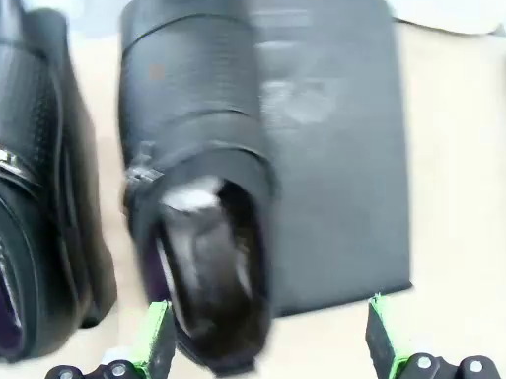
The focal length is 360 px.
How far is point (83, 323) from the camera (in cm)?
23.9
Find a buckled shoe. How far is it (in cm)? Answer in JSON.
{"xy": [13, 167], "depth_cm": 16.0}
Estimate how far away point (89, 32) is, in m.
0.331
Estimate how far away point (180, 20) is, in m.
0.189
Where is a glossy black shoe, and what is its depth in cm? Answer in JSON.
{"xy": [200, 167], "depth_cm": 14.9}
